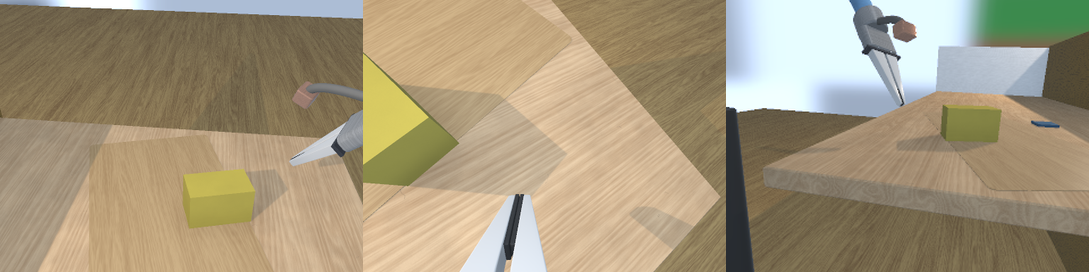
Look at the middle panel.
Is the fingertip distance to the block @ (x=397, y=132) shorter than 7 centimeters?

Nope.

